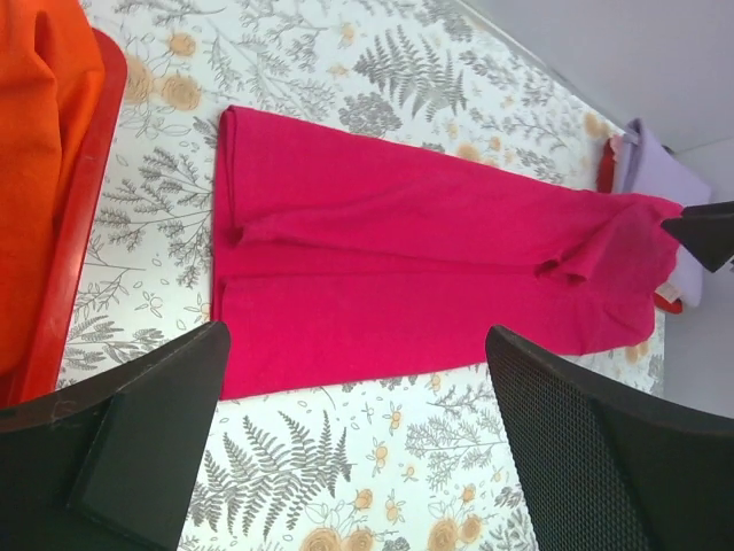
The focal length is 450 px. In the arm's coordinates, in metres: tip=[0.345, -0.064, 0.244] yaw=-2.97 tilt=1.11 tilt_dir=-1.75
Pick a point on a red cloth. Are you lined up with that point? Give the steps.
Red cloth: at (371, 257)
Going straight down, the gripper lands at: (182, 334)
Error right in the picture ≈ 0.164 m
Error up in the picture ≈ 0.073 m
Picture right, in the arm's axes = (cos(yaw), sin(yaw)) = (cos(-2.97), sin(-2.97)) = (-0.985, -0.171)
Picture up, in the arm's axes = (-sin(yaw), cos(yaw)) = (0.171, -0.985)
Move = error right × picture right + error up × picture up = 0.164 × (-0.985, -0.171) + 0.073 × (0.171, -0.985) = (-0.149, -0.100) m
Target = tip + move = (0.345, -0.064) + (-0.149, -0.100) = (0.196, -0.164) m
Distance to move = √((-0.149)² + (-0.100)²) = 0.179 m
Lined up (within 0.02 m)? 0.179 ≥ 0.02, so no
